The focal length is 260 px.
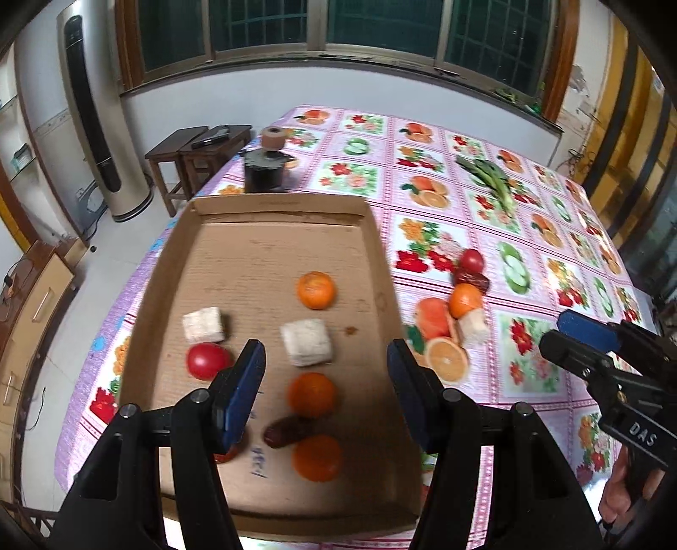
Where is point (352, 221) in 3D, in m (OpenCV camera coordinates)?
(0.031, -0.066, 0.299)

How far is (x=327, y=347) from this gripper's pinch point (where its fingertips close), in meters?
0.052

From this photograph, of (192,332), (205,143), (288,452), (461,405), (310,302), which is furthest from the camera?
(205,143)

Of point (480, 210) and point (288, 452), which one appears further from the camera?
point (480, 210)

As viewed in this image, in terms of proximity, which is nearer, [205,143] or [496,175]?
[496,175]

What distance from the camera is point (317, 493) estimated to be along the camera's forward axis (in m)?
0.136

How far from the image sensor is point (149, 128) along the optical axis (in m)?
1.305

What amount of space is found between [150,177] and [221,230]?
2.017m

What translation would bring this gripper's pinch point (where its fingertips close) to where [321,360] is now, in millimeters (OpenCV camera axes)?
(-3, 24, 51)

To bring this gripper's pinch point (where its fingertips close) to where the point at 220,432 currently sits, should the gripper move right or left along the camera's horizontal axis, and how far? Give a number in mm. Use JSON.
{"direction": "left", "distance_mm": 32}

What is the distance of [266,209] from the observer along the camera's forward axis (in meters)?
0.281

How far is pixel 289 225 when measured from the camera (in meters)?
0.295

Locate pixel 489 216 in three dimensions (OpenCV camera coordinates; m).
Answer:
(0.255, -0.095, 0.342)

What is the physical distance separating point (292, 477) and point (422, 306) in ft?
0.630

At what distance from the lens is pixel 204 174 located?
140.2cm

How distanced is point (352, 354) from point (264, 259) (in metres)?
0.130

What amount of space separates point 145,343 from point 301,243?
186 millimetres

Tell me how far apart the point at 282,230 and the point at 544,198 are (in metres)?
0.567

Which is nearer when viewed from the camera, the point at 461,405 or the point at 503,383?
the point at 461,405

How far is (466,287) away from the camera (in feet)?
0.728

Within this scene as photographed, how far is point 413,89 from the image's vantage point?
96.9 centimetres

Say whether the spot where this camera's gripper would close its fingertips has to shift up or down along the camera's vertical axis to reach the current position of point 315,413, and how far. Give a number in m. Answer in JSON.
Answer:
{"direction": "down", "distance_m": 0.055}

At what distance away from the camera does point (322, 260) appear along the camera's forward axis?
0.873 ft

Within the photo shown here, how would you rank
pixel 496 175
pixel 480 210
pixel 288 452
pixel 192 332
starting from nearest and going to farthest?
pixel 288 452
pixel 192 332
pixel 480 210
pixel 496 175

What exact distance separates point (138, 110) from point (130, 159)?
0.377 m

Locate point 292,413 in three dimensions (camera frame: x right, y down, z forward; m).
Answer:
(-0.025, 0.100, 0.173)

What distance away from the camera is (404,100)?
102.6cm
